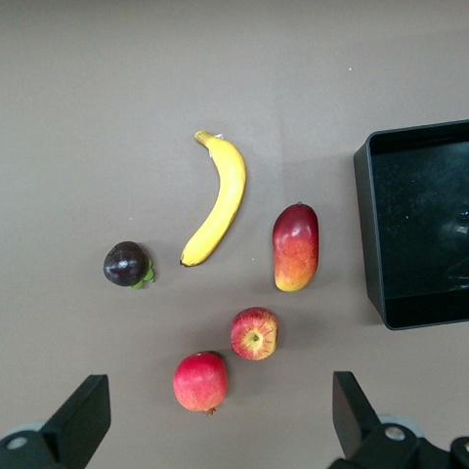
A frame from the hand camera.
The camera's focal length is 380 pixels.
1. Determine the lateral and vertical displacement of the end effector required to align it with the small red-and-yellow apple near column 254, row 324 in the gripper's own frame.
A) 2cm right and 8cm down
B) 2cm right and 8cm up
A
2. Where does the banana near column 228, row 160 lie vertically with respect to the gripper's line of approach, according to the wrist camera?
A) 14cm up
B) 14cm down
A
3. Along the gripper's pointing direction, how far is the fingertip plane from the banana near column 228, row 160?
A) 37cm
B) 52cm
A
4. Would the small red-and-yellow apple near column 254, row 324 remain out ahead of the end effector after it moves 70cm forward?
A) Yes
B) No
B
